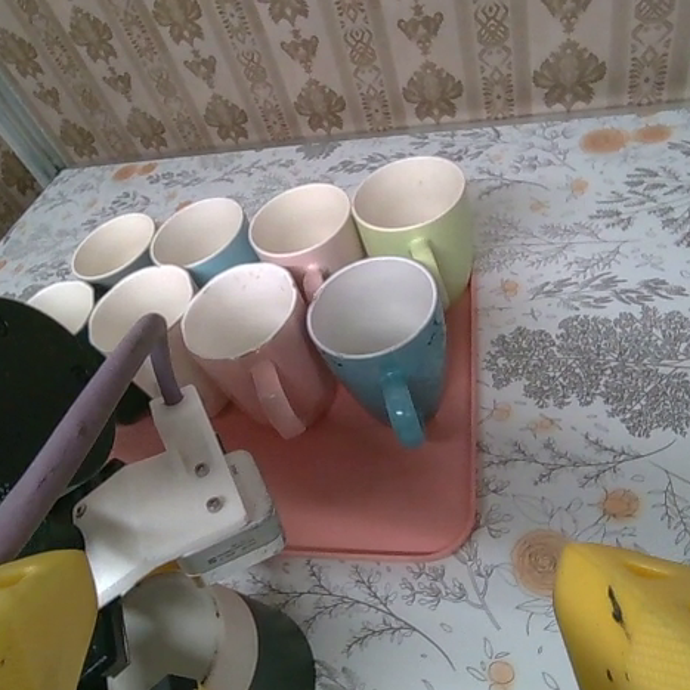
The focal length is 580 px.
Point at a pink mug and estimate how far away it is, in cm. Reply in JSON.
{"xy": [305, 232], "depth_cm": 46.9}
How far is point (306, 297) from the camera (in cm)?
42.0
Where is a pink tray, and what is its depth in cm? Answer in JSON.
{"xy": [358, 495], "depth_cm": 38.9}
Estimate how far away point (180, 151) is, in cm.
84.1
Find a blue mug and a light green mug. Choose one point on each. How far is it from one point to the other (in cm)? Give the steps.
Blue mug: at (203, 240), depth ~ 49.5 cm
Light green mug: at (410, 206), depth ~ 44.7 cm
Offset in the image plane ~ 17.1 cm
Depth offset = 49.5 - 44.7 = 4.8 cm
Straight-line distance = sqrt(offset in the image plane**2 + depth offset**2) = sqrt(17.1**2 + 4.8**2) = 17.8 cm
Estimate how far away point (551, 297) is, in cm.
44.3
